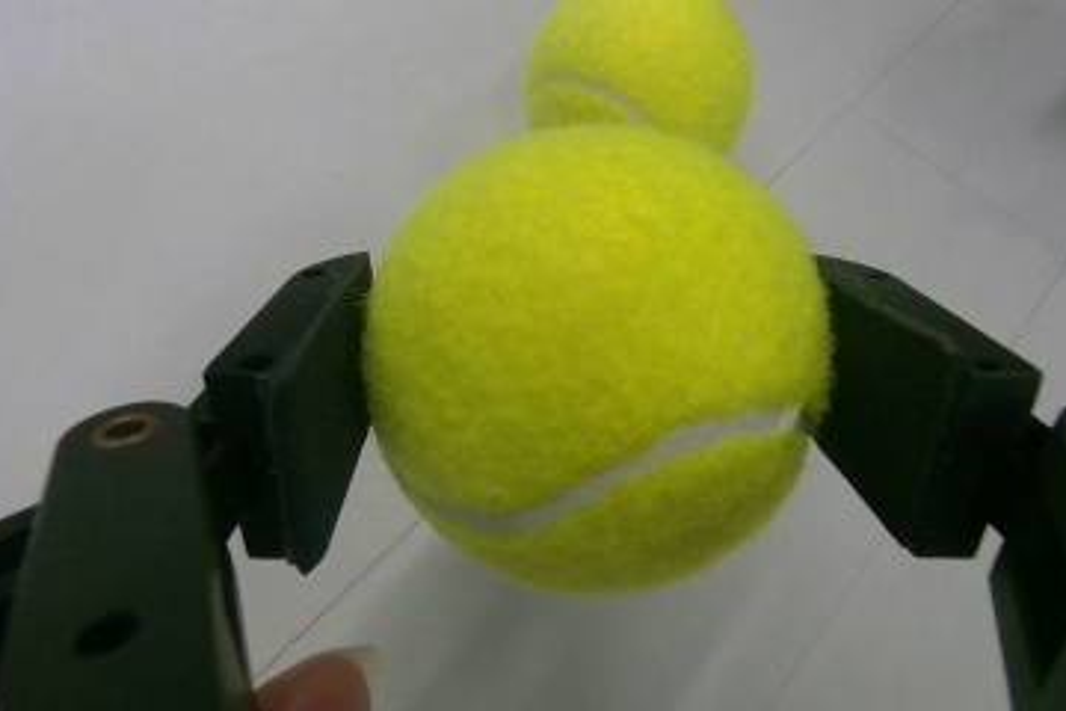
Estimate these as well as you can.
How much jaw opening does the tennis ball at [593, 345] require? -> ~65 millimeters
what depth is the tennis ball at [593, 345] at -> ~76 millimeters
